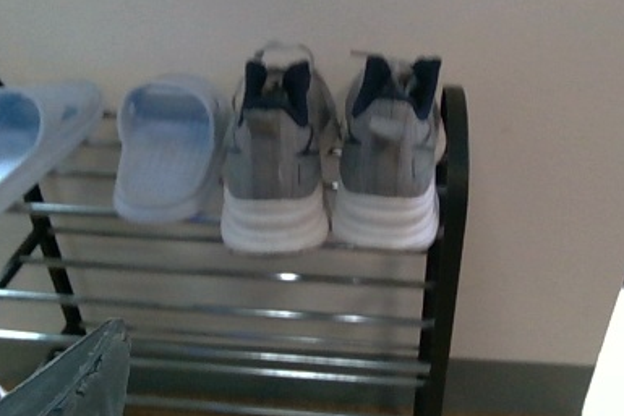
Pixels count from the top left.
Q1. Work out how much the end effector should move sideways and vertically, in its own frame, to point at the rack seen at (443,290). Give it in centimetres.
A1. Move 6.6 centimetres to the right and 24.3 centimetres down.

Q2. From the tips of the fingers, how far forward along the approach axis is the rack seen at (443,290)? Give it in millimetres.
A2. Approx. 323 millimetres.

